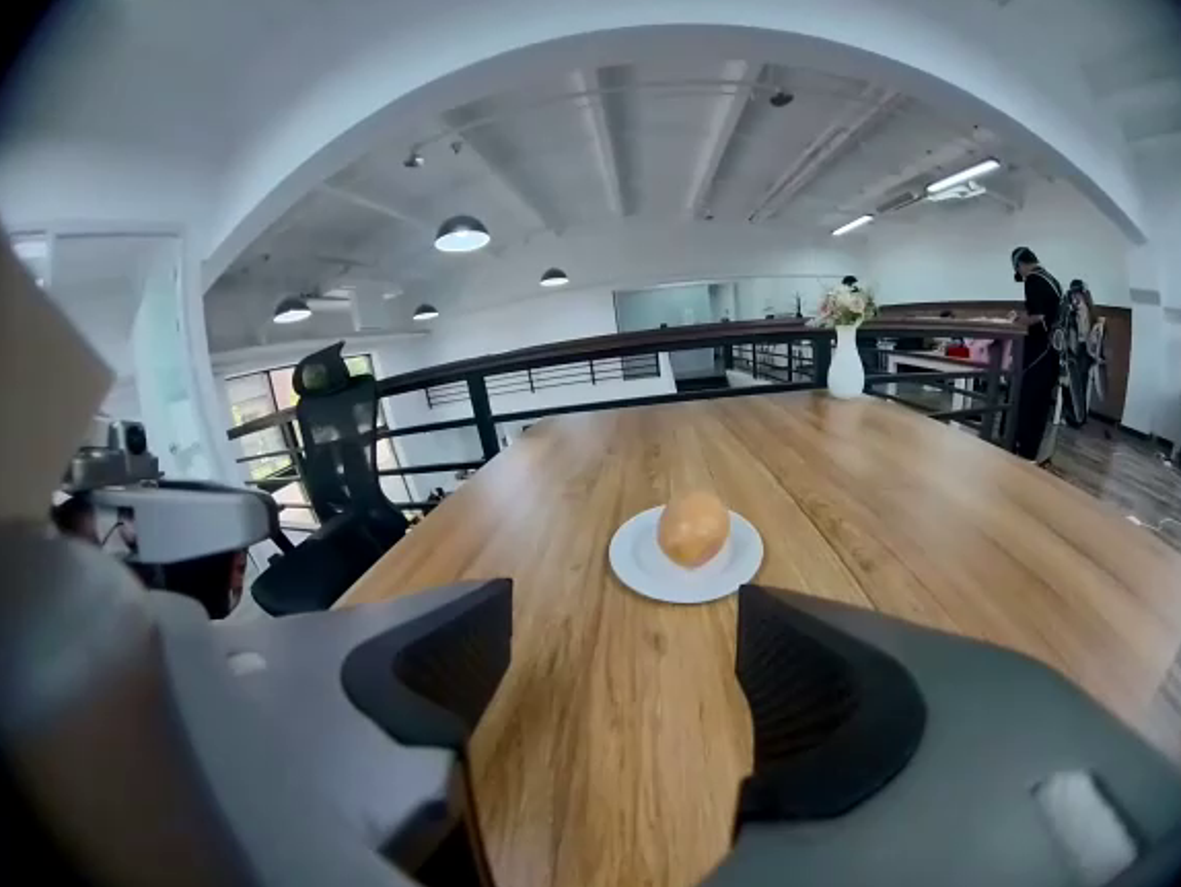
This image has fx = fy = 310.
required jaw opening for the food - 7 cm.
